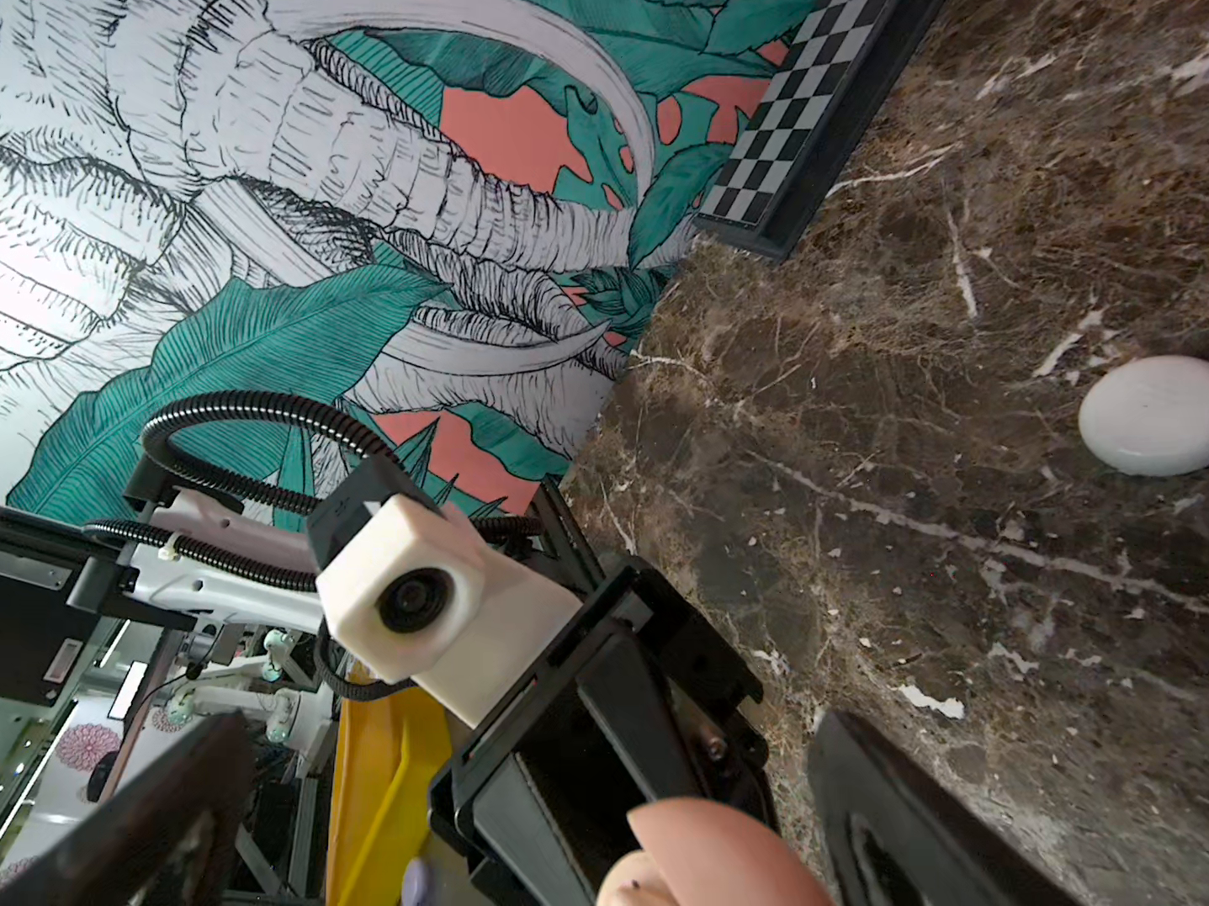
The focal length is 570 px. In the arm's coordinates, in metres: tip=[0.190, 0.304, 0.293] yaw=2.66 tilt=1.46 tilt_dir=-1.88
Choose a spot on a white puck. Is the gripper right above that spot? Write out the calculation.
White puck: pixel (1162, 414)
Where the gripper would land: (655, 782)
Gap right in the picture ≈ 0.103 m
Gap up in the picture ≈ 0.142 m
Picture right, in the arm's axes = (cos(yaw), sin(yaw)) = (cos(2.66), sin(2.66)) = (-0.886, 0.463)
Picture up, in the arm's axes = (-sin(yaw), cos(yaw)) = (-0.463, -0.886)
Move = gap right × picture right + gap up × picture up = 0.103 × (-0.886, 0.463) + 0.142 × (-0.463, -0.886) = (-0.157, -0.078) m
Target = tip + move = (0.190, 0.304) + (-0.157, -0.078) = (0.033, 0.226) m
Distance to move = √((-0.157)² + (-0.078)²) = 0.175 m
Lined up (within 0.02 m)? 0.175 ≥ 0.02, so no
